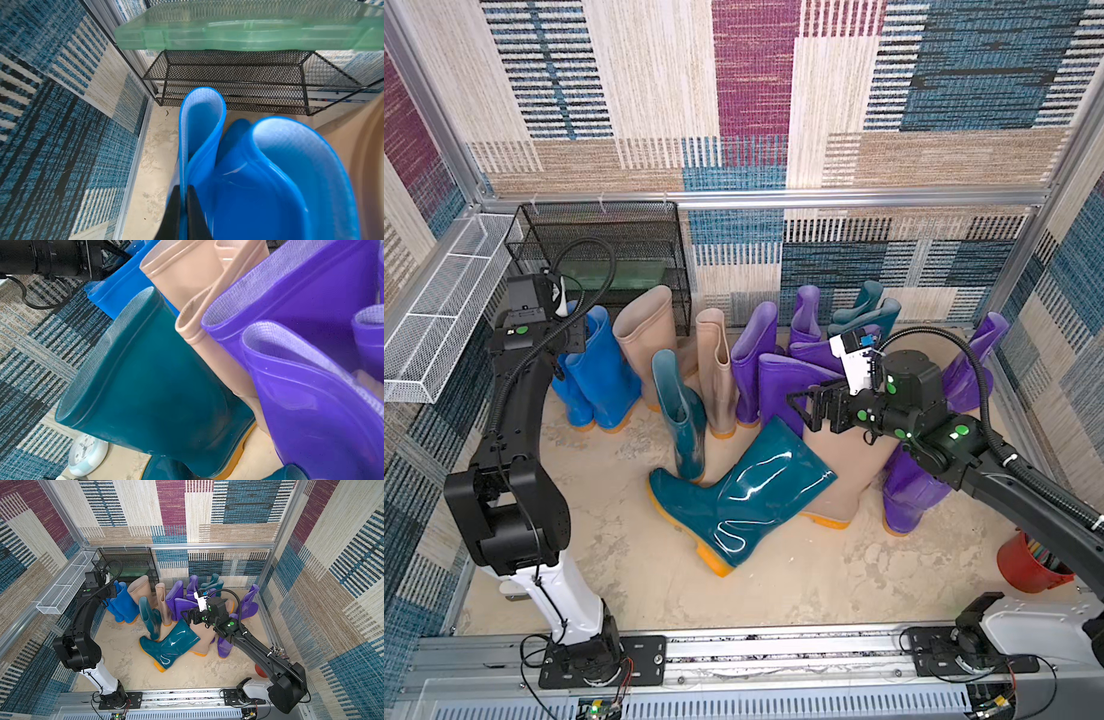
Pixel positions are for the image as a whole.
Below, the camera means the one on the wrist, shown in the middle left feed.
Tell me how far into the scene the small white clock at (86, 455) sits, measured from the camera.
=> 0.602 m.
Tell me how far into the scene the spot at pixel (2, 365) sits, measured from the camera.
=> 0.620 m.
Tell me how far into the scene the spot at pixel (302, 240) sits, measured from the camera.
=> 0.195 m.
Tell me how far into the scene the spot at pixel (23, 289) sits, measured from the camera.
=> 0.587 m.
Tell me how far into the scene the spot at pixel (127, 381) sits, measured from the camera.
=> 0.275 m.
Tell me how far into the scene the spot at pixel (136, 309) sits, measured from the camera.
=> 0.290 m.
